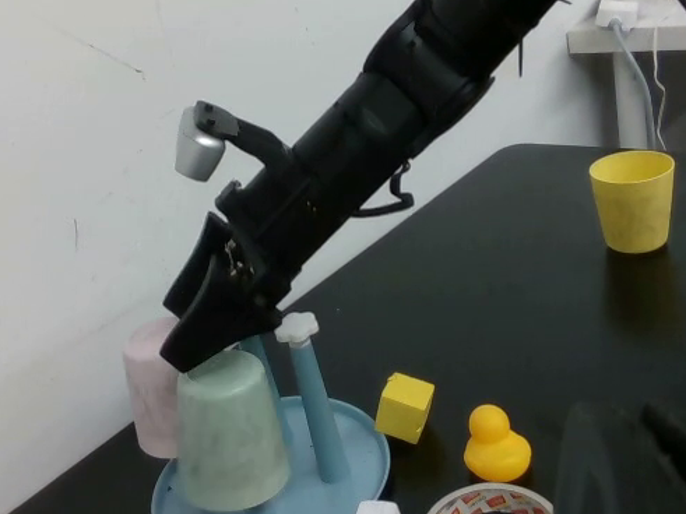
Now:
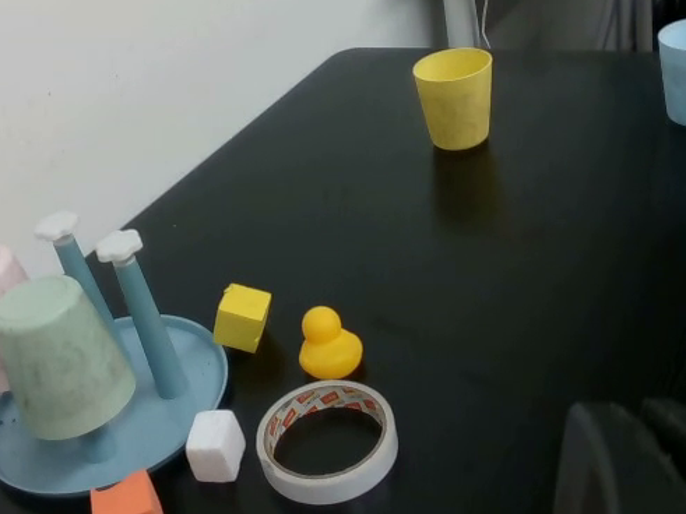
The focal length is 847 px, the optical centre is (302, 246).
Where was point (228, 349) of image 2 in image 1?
[390, 439]
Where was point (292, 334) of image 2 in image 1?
[455, 429]
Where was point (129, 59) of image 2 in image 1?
hidden
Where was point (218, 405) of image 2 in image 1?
[380, 496]
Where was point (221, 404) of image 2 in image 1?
[382, 494]
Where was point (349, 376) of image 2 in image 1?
[517, 480]
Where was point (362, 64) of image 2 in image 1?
[530, 160]
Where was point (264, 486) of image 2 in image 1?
out of view
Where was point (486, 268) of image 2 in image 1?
[666, 380]
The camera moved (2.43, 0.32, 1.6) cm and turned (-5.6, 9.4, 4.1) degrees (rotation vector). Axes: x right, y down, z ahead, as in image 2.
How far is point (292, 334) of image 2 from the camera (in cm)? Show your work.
Same point in image 1: (455, 429)
Lens distortion: small
Corrected for the turn = (455, 429) rotated by (5.6, -9.4, -4.1) degrees = (322, 335)
Parallax in x = 322 − 292 = 30 px
Pixels from centre = 322 − 302 = 20 px
Depth = (focal length × move right − pixels from centre × move ahead) ÷ parallax = (847 × 2.43 − 20 × 1.6) ÷ 30 = (2058.21 − 32) ÷ 30 = 2026.21 ÷ 30 = 67.5 cm
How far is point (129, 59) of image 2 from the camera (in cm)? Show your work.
Same point in image 1: hidden, so can't triangulate
Depth by eye ≈ 88.8 cm
